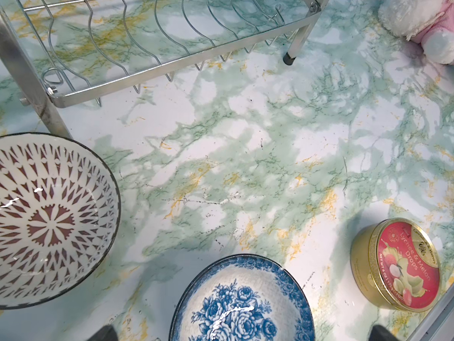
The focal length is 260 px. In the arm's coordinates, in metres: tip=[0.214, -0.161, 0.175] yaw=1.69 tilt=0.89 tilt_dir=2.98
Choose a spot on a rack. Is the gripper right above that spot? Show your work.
Rack: pixel (82, 37)
Where the gripper would land: (186, 319)
Offset right in the picture ≈ -0.133 m
Offset up in the picture ≈ 0.276 m
Picture right, in the arm's axes = (cos(yaw), sin(yaw)) = (cos(1.69), sin(1.69)) = (-0.119, 0.993)
Picture up, in the arm's axes = (-sin(yaw), cos(yaw)) = (-0.993, -0.119)
Move = offset right * picture right + offset up * picture up = -0.133 * (-0.119, 0.993) + 0.276 * (-0.993, -0.119) = (-0.258, -0.165) m
Goal = tip + move = (0.214, -0.161) + (-0.258, -0.165) = (-0.044, -0.326) m
Distance to move = sqrt((-0.258)^2 + (-0.165)^2) = 0.306 m
Lined up (within 0.02 m)? 0.306 >= 0.02, so no
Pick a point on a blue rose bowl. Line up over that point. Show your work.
Blue rose bowl: pixel (242, 328)
Where the gripper would land: (186, 319)
Offset right in the picture ≈ 0.058 m
Offset up in the picture ≈ -0.010 m
Picture right, in the arm's axes = (cos(yaw), sin(yaw)) = (cos(1.69), sin(1.69)) = (-0.119, 0.993)
Picture up, in the arm's axes = (-sin(yaw), cos(yaw)) = (-0.993, -0.119)
Move = offset right * picture right + offset up * picture up = 0.058 * (-0.119, 0.993) + (-0.010) * (-0.993, -0.119) = (0.003, 0.059) m
Goal = tip + move = (0.214, -0.161) + (0.003, 0.059) = (0.217, -0.102) m
Distance to move = sqrt(0.003^2 + 0.059^2) = 0.059 m
Lined up before moving (within 0.02 m)? 0.059 >= 0.02, so no
